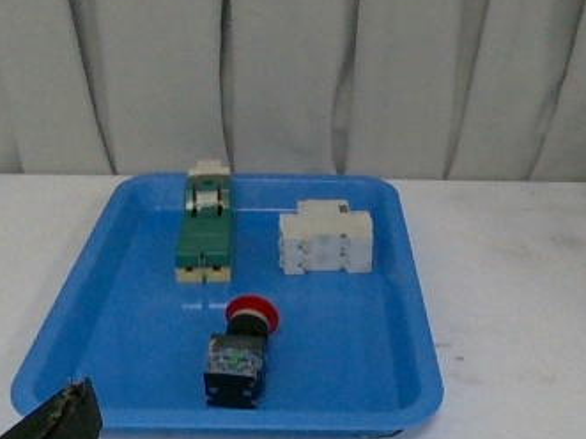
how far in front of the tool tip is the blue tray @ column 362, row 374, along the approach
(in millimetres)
306 millimetres.
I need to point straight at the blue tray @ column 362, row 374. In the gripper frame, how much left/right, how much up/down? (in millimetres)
30 millimetres right, 260 millimetres down.
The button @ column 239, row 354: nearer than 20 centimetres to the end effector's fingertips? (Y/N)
N.
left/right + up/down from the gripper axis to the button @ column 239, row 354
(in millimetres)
52 millimetres left, 226 millimetres down.
